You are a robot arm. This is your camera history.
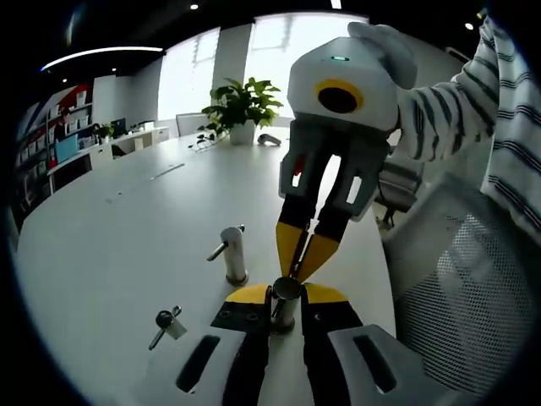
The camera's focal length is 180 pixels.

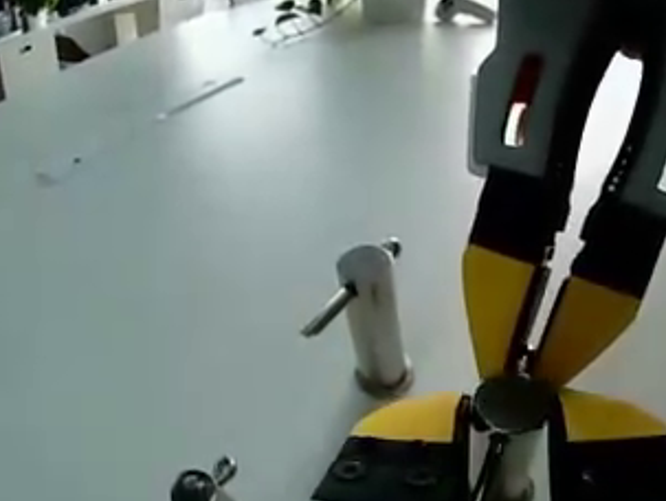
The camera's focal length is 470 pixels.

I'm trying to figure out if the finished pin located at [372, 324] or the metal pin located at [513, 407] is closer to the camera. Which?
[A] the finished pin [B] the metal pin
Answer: B
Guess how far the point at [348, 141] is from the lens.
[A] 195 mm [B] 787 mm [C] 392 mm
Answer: C
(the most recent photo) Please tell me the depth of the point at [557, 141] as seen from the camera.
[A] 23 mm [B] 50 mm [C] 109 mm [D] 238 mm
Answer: C
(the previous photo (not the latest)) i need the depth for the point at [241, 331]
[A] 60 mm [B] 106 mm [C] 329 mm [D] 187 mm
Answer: A
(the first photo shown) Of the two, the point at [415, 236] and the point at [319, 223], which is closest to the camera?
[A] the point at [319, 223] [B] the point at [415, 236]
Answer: A
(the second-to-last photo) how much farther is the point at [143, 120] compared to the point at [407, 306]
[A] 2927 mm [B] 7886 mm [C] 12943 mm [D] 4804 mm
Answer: A
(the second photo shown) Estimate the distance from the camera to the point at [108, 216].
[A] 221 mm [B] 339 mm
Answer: B
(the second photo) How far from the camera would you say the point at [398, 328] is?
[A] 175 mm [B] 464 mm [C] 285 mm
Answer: A
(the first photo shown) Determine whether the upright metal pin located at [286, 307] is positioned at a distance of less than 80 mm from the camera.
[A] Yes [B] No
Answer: B
